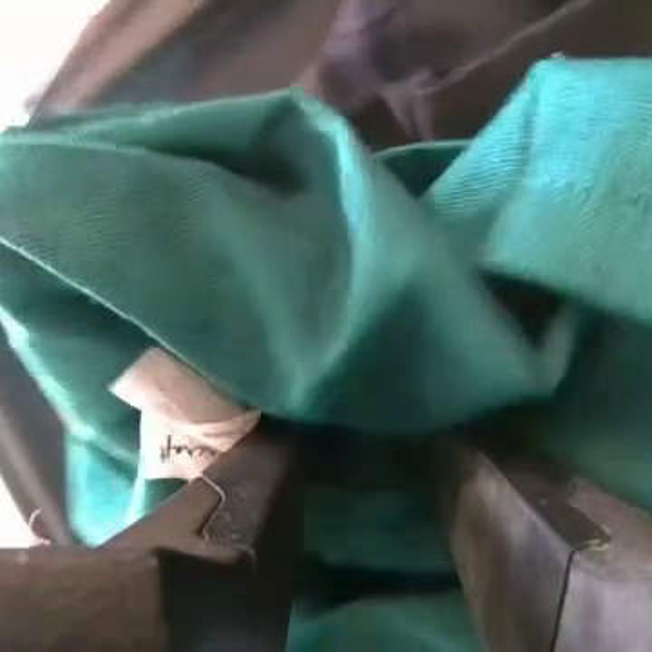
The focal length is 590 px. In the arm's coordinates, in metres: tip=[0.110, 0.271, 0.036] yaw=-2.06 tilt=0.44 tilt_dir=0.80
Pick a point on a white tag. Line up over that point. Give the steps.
White tag: at (174, 426)
Where the gripper would land: (377, 434)
Offset right in the image ≈ -0.021 m
Offset up in the image ≈ 0.009 m
Image right, in the arm's axes = (cos(yaw), sin(yaw)) = (cos(-2.06), sin(-2.06)) = (-0.470, -0.883)
Image up, in the arm's axes = (-sin(yaw), cos(yaw)) = (0.883, -0.470)
Move = offset right × image right + offset up × image up = -0.021 × (-0.470, -0.883) + 0.009 × (0.883, -0.470) = (0.018, 0.014) m
New position = tip + move = (0.110, 0.271) + (0.018, 0.014) = (0.128, 0.285) m
Length of the move = √(0.018² + 0.014²) = 0.023 m
Lined up before the move (within 0.02 m)? 0.023 ≥ 0.02, so no
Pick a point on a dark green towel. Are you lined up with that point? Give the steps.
Dark green towel: at (281, 236)
Where the gripper would land: (377, 434)
Offset right in the image ≈ -0.008 m
Offset up in the image ≈ 0.038 m
Image right, in the arm's axes = (cos(yaw), sin(yaw)) = (cos(-2.06), sin(-2.06)) = (-0.470, -0.883)
Image up, in the arm's axes = (-sin(yaw), cos(yaw)) = (0.883, -0.470)
Move = offset right × image right + offset up × image up = -0.008 × (-0.470, -0.883) + 0.038 × (0.883, -0.470) = (0.037, -0.011) m
New position = tip + move = (0.110, 0.271) + (0.037, -0.011) = (0.147, 0.260) m
Length of the move = √(0.037² + (-0.011)²) = 0.039 m
Lined up (within 0.02 m)? 0.039 ≥ 0.02, so no
